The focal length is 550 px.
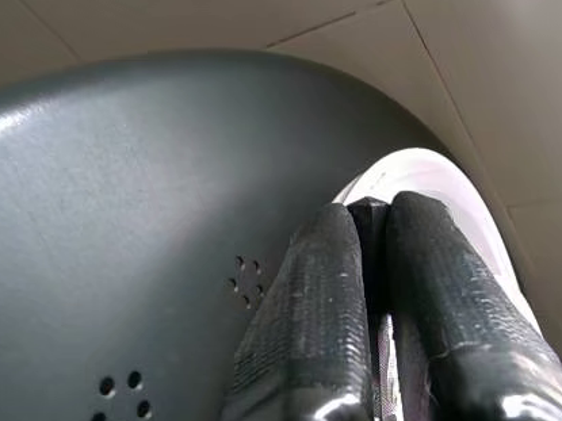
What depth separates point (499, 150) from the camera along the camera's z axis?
375 mm

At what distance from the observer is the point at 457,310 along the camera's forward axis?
0.062 metres

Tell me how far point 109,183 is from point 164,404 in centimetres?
5.7

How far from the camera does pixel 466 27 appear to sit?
29.9 cm

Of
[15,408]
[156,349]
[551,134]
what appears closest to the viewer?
[15,408]

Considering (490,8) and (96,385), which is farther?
(490,8)

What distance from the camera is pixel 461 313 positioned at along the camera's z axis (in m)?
0.061

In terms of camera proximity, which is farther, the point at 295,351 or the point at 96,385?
the point at 96,385

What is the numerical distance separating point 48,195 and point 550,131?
1.056 feet

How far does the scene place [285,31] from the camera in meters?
0.335

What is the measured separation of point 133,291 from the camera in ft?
0.466

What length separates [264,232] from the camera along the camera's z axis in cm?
18.4

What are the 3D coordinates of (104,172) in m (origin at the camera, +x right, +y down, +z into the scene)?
(-0.044, -0.010, 0.142)

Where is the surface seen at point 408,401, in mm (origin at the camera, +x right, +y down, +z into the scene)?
(16, 24, 68)

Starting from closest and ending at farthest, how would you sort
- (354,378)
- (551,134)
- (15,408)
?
1. (354,378)
2. (15,408)
3. (551,134)

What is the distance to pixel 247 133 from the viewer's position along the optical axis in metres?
0.186

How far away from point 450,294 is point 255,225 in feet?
0.397

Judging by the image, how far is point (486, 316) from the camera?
61mm

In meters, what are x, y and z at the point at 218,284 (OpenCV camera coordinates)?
(-0.018, 0.022, 0.165)

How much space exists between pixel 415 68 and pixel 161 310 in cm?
24.6

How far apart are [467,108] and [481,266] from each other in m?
0.306

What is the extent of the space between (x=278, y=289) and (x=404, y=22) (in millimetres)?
274

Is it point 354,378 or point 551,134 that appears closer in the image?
point 354,378
